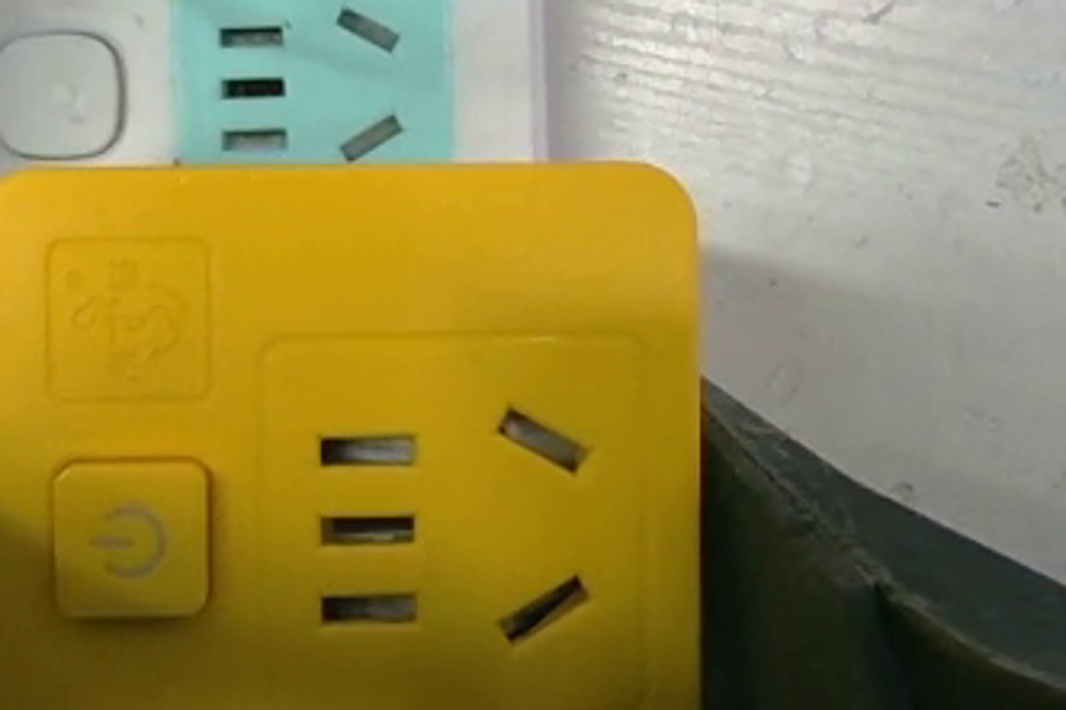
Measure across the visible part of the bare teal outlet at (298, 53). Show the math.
True size ≈ 3.4 cm
Endpoints: (174, 57), (447, 50)
Size in pixels = √((447 − 174)² + (57 − 50)²) = 273 px
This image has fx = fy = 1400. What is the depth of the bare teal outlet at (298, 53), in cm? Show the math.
Distance = focal length × true size ÷ size in pixels = 1400 × 3.4 ÷ 273 = 17.4 cm
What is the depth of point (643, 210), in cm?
11.2
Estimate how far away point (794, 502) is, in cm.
10.1
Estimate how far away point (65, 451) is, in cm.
10.9
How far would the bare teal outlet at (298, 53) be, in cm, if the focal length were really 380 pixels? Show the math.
Distance = focal length × true size ÷ size in pixels = 380 × 3.4 ÷ 273 = 4.7 cm
